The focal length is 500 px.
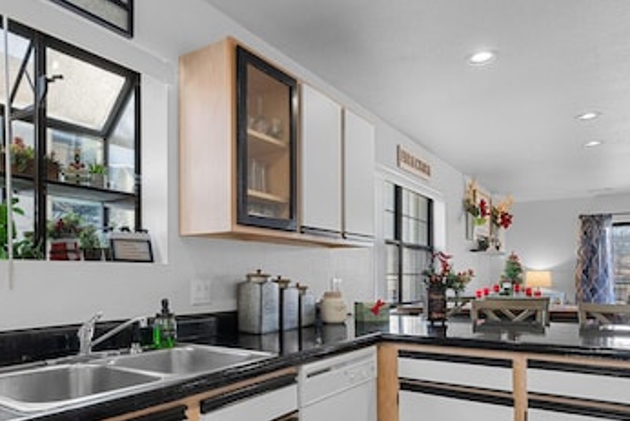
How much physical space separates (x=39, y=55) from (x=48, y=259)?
114cm

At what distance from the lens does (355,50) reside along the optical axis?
299cm

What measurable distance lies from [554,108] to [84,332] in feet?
12.2

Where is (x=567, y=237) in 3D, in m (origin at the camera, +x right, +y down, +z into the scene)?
(4.26, 0.51, 8.64)

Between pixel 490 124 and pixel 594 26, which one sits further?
pixel 490 124

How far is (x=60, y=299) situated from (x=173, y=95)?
1.02 meters

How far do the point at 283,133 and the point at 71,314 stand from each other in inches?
48.8

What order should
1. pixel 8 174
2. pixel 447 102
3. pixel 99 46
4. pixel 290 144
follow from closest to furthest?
1. pixel 8 174
2. pixel 99 46
3. pixel 290 144
4. pixel 447 102

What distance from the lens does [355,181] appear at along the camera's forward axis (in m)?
2.95

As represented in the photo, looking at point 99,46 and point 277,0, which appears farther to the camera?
point 277,0

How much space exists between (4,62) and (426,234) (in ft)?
14.7

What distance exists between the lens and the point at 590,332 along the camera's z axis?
2291mm

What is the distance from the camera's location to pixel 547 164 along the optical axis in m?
6.01

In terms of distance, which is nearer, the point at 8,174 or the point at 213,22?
the point at 8,174

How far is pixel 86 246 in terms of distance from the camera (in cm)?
201

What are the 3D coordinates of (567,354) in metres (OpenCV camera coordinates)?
(0.98, 0.57, 1.93)

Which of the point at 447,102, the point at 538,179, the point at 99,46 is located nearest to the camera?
the point at 99,46

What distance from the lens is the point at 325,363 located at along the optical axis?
1912 mm

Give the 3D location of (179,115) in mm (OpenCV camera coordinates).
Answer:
(-604, -405, 2238)

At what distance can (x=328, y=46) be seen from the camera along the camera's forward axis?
2.93 meters

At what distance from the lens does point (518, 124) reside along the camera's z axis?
4.44m

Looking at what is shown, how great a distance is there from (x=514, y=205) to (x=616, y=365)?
7648 mm

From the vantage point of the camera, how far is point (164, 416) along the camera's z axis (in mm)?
1190
